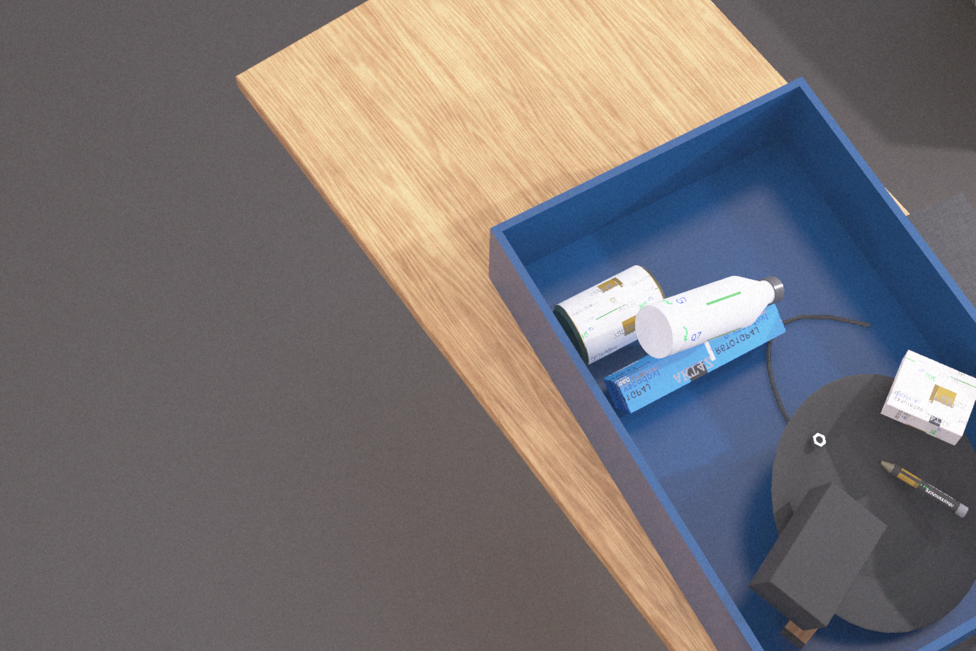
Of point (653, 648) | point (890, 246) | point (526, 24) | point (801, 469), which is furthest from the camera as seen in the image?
point (653, 648)

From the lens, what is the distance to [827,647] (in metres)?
1.584

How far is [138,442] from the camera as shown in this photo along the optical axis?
2537 millimetres

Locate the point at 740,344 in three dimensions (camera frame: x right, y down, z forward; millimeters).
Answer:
(273, 21, 1672)

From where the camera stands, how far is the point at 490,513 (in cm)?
249.6

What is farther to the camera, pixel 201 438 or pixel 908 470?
pixel 201 438

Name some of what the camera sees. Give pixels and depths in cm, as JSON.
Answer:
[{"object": "nut", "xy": [820, 438], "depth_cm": 159.3}]

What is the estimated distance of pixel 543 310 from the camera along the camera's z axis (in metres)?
1.606

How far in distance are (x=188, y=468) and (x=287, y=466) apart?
0.160m

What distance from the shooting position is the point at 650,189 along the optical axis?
175.4 centimetres

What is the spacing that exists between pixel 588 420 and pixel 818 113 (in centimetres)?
43.2

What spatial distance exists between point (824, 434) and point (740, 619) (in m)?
0.238

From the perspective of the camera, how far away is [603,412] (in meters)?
1.564

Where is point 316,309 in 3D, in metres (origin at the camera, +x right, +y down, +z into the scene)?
(-0.294, -0.027, 2.638)

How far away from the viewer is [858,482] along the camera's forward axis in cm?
161.0

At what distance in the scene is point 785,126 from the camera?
1.799m

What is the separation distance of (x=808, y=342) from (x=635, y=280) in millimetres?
216
